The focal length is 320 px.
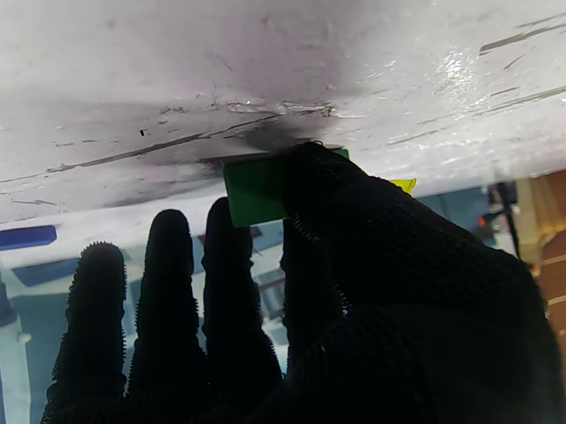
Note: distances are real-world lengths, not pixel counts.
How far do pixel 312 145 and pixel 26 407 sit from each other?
0.538m

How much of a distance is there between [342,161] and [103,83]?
6.1 centimetres

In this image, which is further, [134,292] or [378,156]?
[134,292]

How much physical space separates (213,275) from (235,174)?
43 mm

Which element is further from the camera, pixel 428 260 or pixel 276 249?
pixel 276 249

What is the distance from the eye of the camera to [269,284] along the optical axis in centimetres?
61.9

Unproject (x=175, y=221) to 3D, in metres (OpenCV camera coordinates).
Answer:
(-0.043, 0.004, 0.126)

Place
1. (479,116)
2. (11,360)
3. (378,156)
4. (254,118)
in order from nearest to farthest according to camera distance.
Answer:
(254,118), (479,116), (378,156), (11,360)

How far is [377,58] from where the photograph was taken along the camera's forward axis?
0.056 meters

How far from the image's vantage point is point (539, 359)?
5.1cm

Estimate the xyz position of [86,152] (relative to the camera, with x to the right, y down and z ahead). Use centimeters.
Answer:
(-4.2, -1.3, 6.6)

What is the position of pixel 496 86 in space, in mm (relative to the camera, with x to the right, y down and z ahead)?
(51, -31, 82)

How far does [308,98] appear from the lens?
65 millimetres

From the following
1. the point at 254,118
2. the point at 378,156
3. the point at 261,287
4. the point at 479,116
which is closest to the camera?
the point at 254,118

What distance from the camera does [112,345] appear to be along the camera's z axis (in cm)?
10.7

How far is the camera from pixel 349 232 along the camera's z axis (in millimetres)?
71

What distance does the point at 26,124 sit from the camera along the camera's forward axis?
0.049 m

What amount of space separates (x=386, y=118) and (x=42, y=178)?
0.089 metres

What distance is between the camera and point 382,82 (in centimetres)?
6.5

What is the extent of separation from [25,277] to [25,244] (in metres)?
0.419

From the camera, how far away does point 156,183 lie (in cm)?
9.9

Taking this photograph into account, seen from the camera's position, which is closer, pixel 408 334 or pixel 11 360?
pixel 408 334
